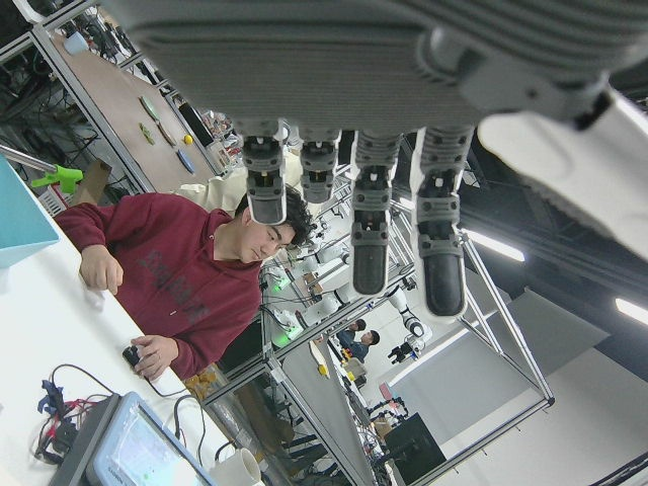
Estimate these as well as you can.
- What's the camera's distance to the spot at (122,160)? Use feet. Digits only.
= 6.9
- What's the camera's distance to the spot at (518,143)? Use feet. Digits only.
= 0.3
- What's the camera's distance to the spot at (43,231)? Use feet. Digits only.
= 2.9
- What's the camera's distance to the spot at (35,440)? Use feet. Digits only.
= 2.3
- What's the camera's distance to the spot at (239,279)? Use feet. Digits only.
= 5.0
- What's the camera's distance to the spot at (139,270)? Use feet. Digits only.
= 4.5
- Report the point-to-point distance between the spot at (122,160) and the spot at (518,143). Use feet. Digits only.
= 7.4
- how far apart the spot at (232,244) and the spot at (35,440)
Use feet. Digits only.
= 2.7
